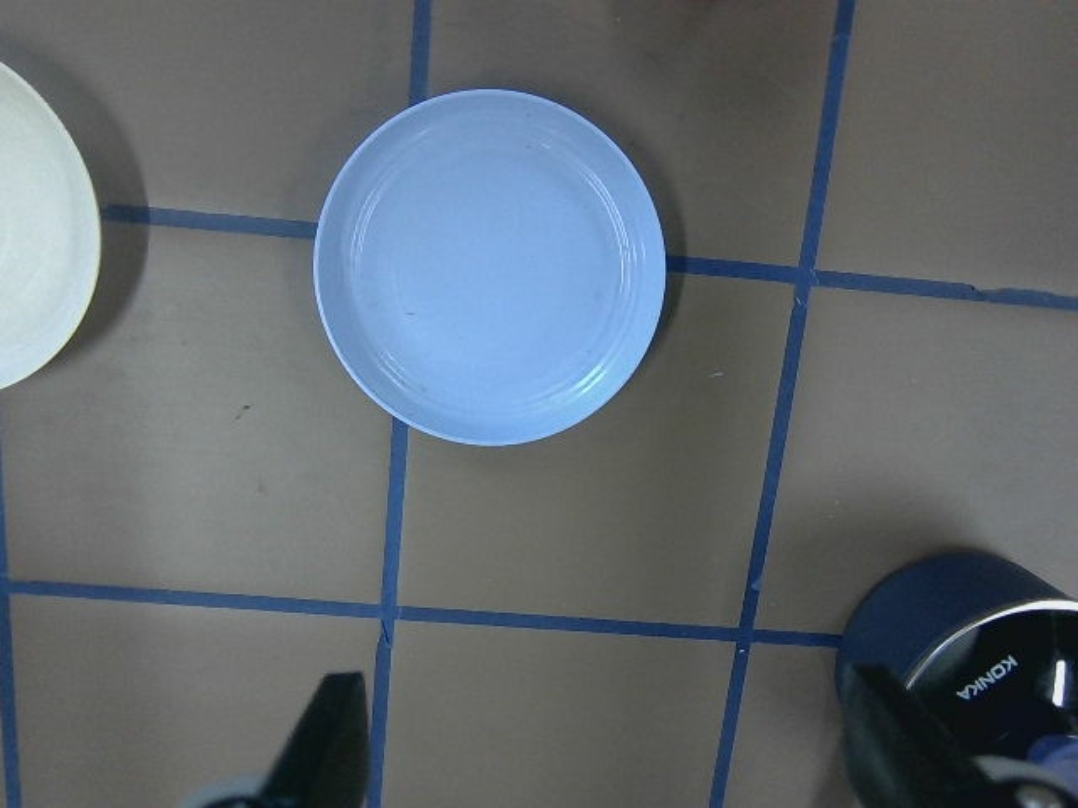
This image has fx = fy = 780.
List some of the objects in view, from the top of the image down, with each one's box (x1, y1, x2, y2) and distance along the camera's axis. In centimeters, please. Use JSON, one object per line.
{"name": "white plate", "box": [0, 64, 101, 389], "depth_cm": 44.9}
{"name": "light blue plate", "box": [313, 89, 665, 444], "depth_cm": 46.9}
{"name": "dark blue Konka pot", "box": [835, 552, 1078, 796], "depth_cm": 46.8}

